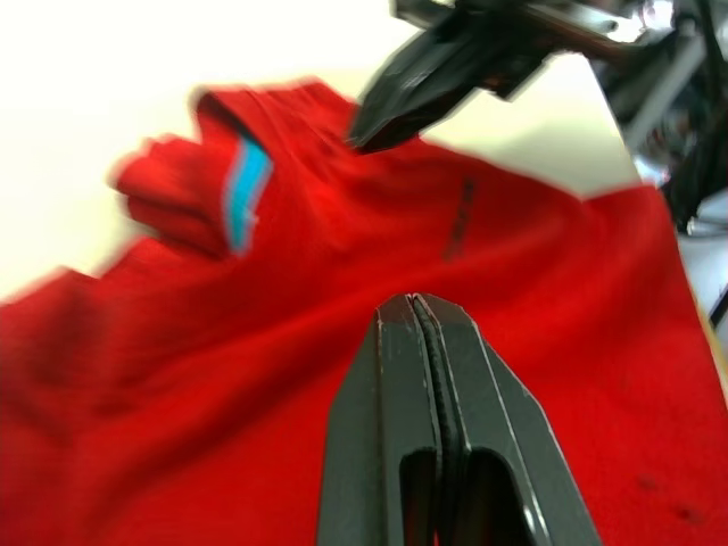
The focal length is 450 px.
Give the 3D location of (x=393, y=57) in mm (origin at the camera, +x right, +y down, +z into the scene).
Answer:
(12, -88, 183)

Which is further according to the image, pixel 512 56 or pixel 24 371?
pixel 512 56

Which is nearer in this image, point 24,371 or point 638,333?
point 24,371

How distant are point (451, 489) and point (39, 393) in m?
0.116

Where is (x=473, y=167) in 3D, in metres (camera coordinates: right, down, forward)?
(0.053, -0.050, 0.214)

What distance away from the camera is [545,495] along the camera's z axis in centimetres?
5.3

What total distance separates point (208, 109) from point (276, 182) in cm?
6.1

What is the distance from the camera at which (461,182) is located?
207 mm

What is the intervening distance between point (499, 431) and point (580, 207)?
18.0 cm

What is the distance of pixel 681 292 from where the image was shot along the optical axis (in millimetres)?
188

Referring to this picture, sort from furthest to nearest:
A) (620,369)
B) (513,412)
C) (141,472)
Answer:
1. (620,369)
2. (141,472)
3. (513,412)

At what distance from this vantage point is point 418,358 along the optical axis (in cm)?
6.9

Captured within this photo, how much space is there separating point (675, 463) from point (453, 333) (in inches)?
4.72

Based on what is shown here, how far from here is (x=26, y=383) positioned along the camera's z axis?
0.120 m

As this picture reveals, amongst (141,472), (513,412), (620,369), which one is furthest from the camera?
(620,369)

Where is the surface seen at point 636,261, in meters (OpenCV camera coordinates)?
(0.118, -0.005, 0.191)

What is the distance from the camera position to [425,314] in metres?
0.081

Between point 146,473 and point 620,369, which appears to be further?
point 620,369

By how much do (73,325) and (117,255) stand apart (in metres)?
0.032

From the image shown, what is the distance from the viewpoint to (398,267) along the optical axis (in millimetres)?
176

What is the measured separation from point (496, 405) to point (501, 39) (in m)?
0.162

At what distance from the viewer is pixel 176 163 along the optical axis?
0.179 meters

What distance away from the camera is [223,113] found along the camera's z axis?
0.200 meters
